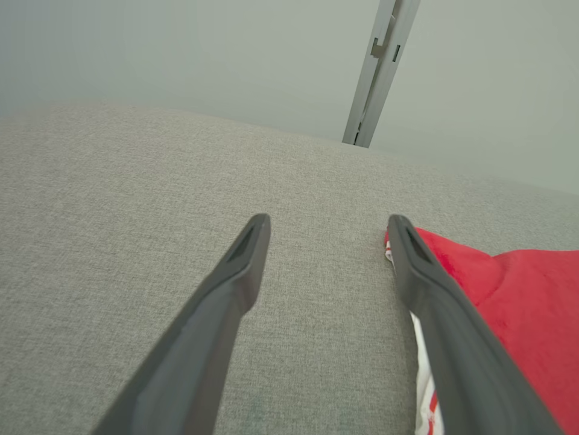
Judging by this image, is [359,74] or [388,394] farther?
[359,74]

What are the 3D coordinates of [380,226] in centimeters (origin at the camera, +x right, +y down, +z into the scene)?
(8.9, 0.9, 28.0)

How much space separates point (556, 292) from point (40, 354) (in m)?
0.342

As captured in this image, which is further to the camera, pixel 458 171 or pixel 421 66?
pixel 421 66

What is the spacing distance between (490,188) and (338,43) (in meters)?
0.441

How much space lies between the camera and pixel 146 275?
0.208 m

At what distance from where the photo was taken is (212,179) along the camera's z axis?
0.300 metres

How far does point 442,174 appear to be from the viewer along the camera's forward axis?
1.361 ft

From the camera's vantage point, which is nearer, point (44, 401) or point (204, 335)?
point (204, 335)

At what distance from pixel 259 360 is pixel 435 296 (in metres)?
0.137

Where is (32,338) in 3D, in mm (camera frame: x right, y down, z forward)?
(-142, 66, 171)

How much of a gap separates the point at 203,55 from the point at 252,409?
68.1 centimetres

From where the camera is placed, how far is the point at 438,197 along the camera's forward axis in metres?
0.343

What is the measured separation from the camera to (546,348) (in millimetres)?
170

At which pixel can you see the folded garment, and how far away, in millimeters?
[568, 320], 185 millimeters

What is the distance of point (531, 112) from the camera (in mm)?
682

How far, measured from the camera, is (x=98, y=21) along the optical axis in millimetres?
604

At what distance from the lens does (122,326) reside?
182 millimetres
